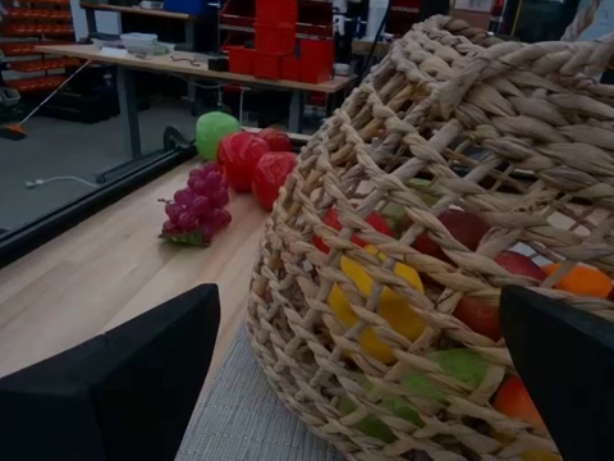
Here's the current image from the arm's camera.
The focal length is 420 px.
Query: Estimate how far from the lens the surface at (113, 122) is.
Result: Roughly 3953 millimeters.
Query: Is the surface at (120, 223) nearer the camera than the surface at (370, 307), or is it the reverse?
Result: The surface at (370, 307).
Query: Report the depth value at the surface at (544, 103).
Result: Roughly 126 millimeters.
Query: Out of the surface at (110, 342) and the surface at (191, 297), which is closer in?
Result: The surface at (110, 342).
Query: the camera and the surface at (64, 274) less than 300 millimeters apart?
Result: No.
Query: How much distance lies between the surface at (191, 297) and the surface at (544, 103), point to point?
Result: Roughly 120 millimeters.
